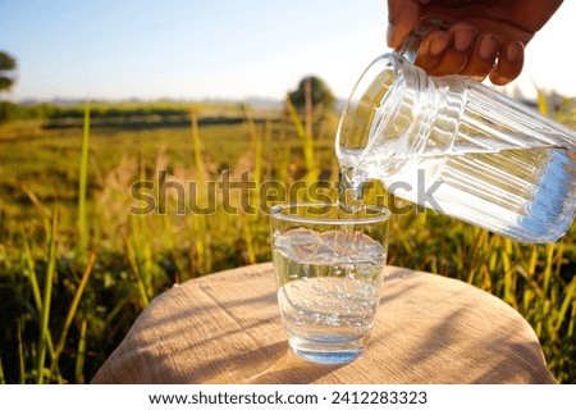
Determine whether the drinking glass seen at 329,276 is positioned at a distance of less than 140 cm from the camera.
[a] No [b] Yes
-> [b]
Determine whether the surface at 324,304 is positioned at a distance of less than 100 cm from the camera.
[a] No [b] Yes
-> [b]
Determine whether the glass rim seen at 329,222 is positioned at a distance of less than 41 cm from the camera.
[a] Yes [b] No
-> [b]
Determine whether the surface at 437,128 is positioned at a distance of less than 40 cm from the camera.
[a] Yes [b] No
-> [b]
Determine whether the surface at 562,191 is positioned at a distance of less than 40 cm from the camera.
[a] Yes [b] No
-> [b]
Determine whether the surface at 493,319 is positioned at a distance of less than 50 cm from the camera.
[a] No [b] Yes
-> [a]
